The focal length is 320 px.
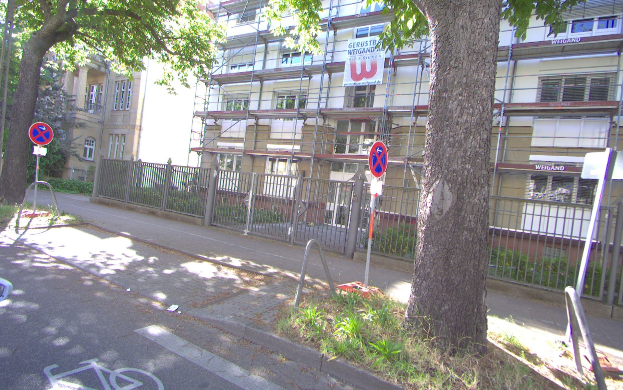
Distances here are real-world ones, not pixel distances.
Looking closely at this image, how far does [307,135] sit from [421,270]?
10.3 metres

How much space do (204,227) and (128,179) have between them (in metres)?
5.32

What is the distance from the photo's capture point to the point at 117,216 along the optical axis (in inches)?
441

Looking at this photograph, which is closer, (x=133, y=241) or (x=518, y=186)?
(x=133, y=241)

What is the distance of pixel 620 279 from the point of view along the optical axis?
248 inches

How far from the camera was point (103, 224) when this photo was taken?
9245 millimetres

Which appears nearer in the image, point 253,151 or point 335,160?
point 335,160

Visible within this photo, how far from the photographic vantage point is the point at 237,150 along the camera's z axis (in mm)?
17017

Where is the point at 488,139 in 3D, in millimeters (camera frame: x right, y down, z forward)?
(1745, -609, 3178)

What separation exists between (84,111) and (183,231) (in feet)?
64.8

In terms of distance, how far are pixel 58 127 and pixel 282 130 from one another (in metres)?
20.1

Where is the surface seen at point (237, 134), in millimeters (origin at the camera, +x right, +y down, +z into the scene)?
(-4416, -3931, 18812)

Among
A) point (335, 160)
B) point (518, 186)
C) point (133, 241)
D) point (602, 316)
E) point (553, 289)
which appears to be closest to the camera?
point (602, 316)

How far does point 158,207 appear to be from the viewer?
1516 centimetres

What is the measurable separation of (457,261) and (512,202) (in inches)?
182

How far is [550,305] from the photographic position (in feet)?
20.6

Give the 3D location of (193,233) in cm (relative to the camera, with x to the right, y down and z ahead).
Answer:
(-354, 84, 954)

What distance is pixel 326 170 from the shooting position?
52.7 feet

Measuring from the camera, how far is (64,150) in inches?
874

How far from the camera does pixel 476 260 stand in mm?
3152

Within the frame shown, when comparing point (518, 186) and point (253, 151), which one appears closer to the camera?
point (518, 186)

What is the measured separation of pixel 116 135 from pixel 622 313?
95.3ft

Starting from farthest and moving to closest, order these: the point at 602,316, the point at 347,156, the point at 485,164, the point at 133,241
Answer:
1. the point at 347,156
2. the point at 133,241
3. the point at 602,316
4. the point at 485,164
